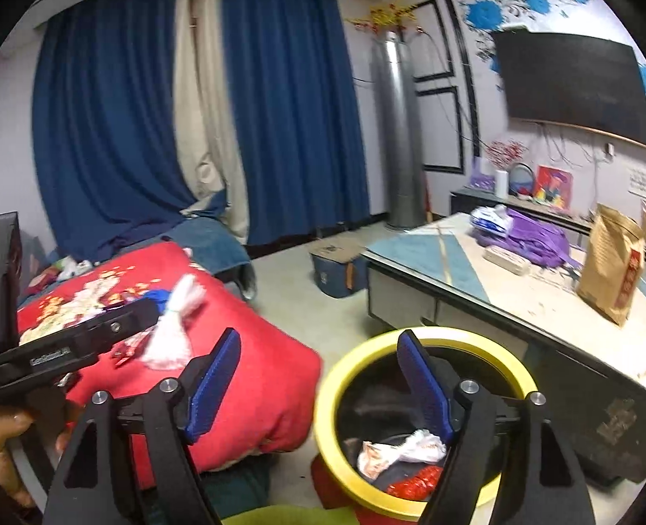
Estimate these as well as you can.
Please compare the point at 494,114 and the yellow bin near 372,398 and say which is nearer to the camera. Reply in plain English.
Between the point at 494,114 and the yellow bin near 372,398, the one that comes first in depth is the yellow bin near 372,398.
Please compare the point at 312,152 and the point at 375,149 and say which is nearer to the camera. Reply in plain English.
Between the point at 312,152 and the point at 375,149, the one that comes first in depth is the point at 312,152.
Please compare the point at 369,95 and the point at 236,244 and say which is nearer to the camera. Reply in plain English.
Between the point at 369,95 and the point at 236,244, the one that comes first in depth is the point at 236,244.
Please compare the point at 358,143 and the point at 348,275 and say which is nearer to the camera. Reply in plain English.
Between the point at 358,143 and the point at 348,275, the one that comes first in depth is the point at 348,275.
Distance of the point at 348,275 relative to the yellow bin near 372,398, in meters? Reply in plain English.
The actual distance between the yellow bin near 372,398 and the point at 348,275 is close to 1.02 metres.
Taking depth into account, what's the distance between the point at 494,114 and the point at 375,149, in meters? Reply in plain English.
The direct distance between the point at 494,114 and the point at 375,149 works out to 1.18 metres.
